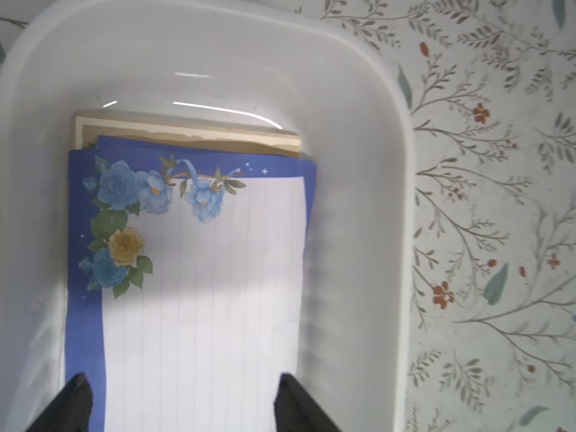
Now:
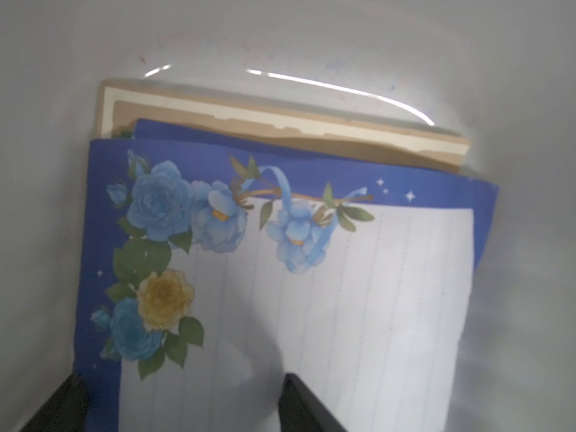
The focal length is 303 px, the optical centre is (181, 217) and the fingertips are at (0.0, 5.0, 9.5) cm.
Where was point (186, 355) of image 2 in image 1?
[142, 280]
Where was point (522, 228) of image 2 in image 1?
[333, 185]
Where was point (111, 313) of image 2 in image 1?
[92, 260]
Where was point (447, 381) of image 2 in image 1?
[299, 279]
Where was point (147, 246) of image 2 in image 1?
[112, 214]
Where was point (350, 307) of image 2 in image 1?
[239, 240]
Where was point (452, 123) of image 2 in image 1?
[291, 127]
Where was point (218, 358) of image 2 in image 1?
[162, 279]
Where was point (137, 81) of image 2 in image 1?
[97, 111]
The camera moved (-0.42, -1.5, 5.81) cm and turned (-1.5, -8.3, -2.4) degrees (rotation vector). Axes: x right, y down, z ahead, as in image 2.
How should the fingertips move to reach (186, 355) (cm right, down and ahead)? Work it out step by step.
Same point in image 1: (142, 280)
Lens distortion: small
Without the rotation = (142, 280) rotated by (1.5, 8.3, 2.4) degrees = (184, 271)
Shift in y = 271 - 355 = -84 px
Pixels from centre = 271 - 217 = 54 px
Depth = (focal length × move down - pixels from centre × move ahead) / shift = (303 × (-1.5) - 54 × 5.81) / (-84) = (-454.5 - 313.74) / (-84) = -768.24 / (-84) = 9.1 cm
Right of the camera ≈ 0.1 cm
Down from the camera ≈ 3.9 cm
Offset = (right, down, depth) - fingertips = (0.1, 3.9, 9.1) - (0.0, 5.0, 9.5) = (0.1, -1.1, -0.4) cm
Between the fingers? maybe
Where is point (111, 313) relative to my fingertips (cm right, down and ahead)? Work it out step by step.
Same point in image 1: (92, 260)
Lens distortion: small
Without the rotation = (92, 260) rotated by (1.5, 8.3, 2.4) degrees = (137, 248)
Shift in y = 248 - 313 = -65 px
Pixels from centre = 248 - 217 = 31 px
Depth = (focal length × move down - pixels from centre × move ahead) / shift = (303 × (-1.5) - 31 × 5.81) / (-65) = (-454.5 - 180.11) / (-65) = -634.61 / (-65) = 9.8 cm
Right of the camera ≈ -2.3 cm
Down from the camera ≈ 2.9 cm
Offset = (right, down, depth) - fingertips = (-2.3, 2.9, 9.8) - (0.0, 5.0, 9.5) = (-2.3, -2.1, 0.3) cm
Between the fingers? no
